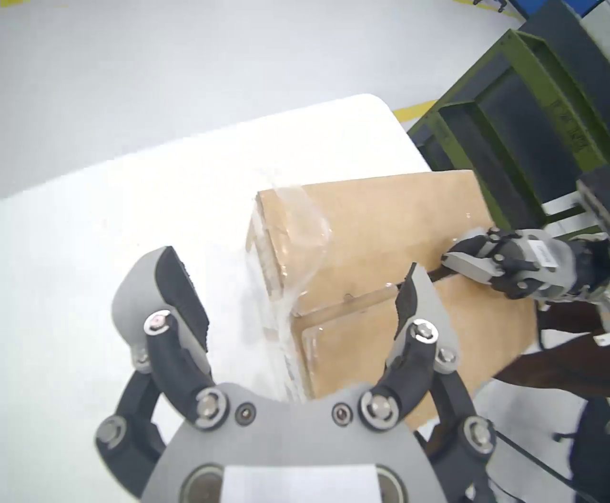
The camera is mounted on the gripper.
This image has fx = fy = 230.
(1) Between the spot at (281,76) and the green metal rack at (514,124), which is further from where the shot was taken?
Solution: the spot at (281,76)
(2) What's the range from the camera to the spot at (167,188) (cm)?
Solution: 34.1 cm
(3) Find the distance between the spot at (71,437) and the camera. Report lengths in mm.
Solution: 234 mm
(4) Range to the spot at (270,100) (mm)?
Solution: 1230 mm
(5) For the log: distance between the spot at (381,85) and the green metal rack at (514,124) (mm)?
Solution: 958 mm
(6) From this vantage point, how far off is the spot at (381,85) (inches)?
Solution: 61.0 in
